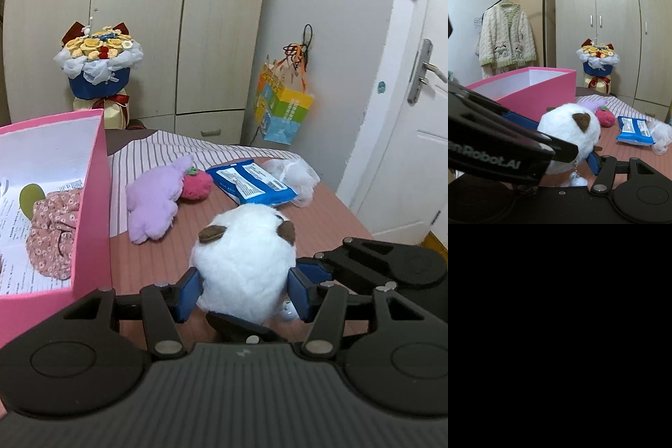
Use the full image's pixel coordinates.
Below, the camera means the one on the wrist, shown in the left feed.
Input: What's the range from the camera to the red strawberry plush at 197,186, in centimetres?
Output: Approx. 32.3 centimetres.
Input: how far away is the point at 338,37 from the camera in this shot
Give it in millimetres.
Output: Approx. 560 millimetres.
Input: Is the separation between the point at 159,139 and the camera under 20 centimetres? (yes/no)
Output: No.
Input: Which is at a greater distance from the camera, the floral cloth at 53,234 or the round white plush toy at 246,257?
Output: The floral cloth.
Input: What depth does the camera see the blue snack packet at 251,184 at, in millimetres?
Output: Approx. 348 millimetres.
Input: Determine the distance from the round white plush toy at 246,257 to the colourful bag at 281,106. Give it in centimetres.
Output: Approx. 71.4 centimetres.
